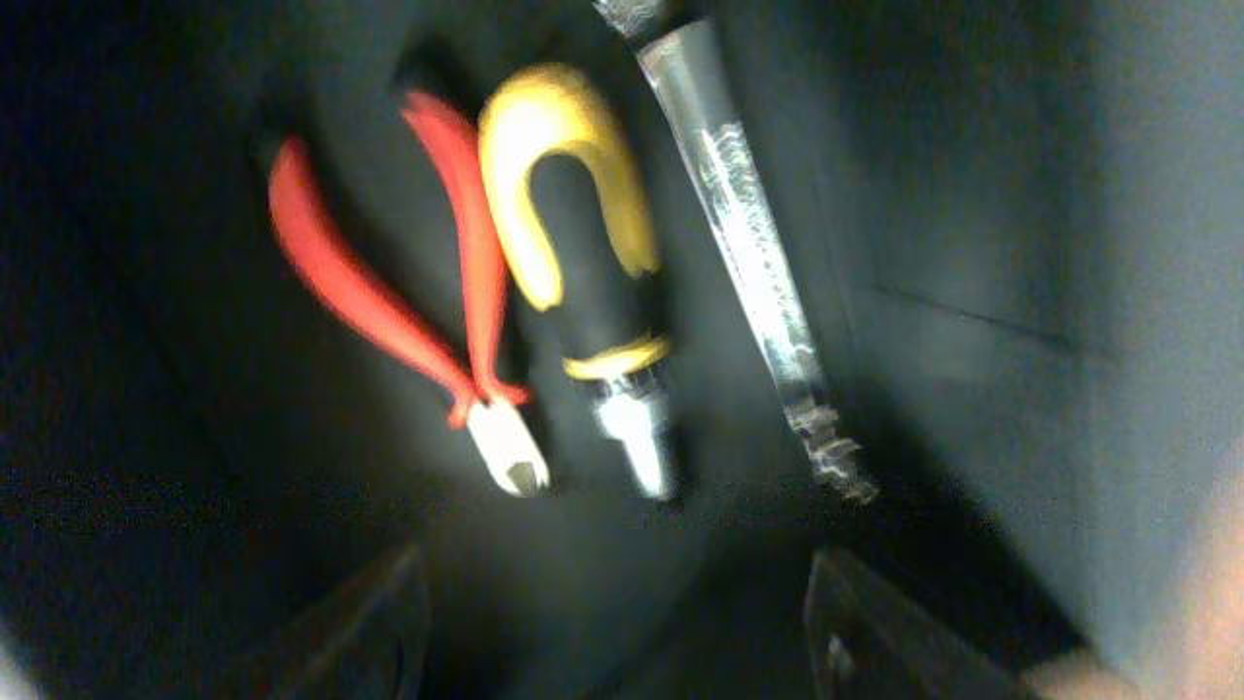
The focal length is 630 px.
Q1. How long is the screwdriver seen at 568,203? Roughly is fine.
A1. 4 inches

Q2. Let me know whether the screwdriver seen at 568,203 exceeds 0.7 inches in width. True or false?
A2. true

